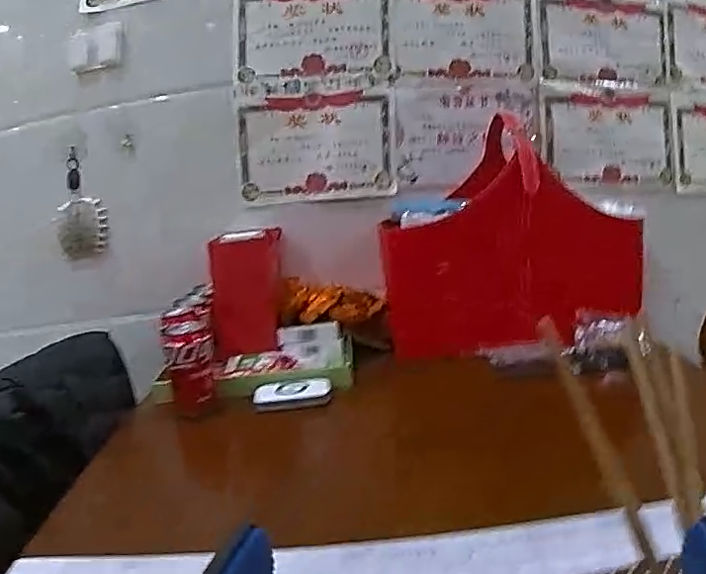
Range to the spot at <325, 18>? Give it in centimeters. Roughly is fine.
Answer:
102
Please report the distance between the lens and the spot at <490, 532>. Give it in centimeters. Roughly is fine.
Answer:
45
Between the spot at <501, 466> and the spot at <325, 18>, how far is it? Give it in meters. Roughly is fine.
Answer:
0.82
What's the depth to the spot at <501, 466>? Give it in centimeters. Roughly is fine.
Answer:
56
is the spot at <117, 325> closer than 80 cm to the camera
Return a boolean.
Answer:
False
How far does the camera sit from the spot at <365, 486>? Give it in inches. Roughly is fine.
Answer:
22
